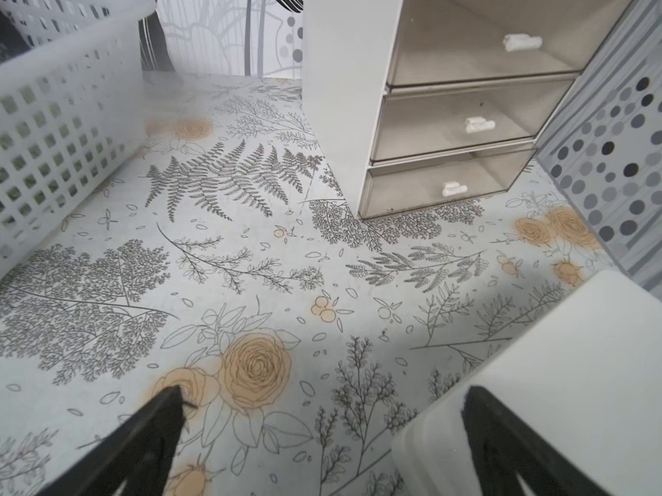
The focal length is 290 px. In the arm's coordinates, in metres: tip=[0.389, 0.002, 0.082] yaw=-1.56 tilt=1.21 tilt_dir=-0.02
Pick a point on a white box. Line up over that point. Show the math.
White box: pixel (585, 382)
Where the gripper would land: (314, 444)
Gap right in the image ≈ 0.110 m
Gap up in the image ≈ 0.014 m
Image right, in the arm's axes = (cos(yaw), sin(yaw)) = (cos(-1.56), sin(-1.56)) = (0.011, -1.000)
Image up, in the arm's axes = (-sin(yaw), cos(yaw)) = (1.000, 0.011)
Move = gap right × image right + gap up × image up = 0.110 × (0.011, -1.000) + 0.014 × (1.000, 0.011) = (0.015, -0.110) m
Target = tip + move = (0.389, 0.002) + (0.015, -0.110) = (0.404, -0.108) m
Distance to move = √(0.015² + (-0.110)²) = 0.111 m
Lined up to begin with (within 0.02 m)? 0.111 ≥ 0.02, so no
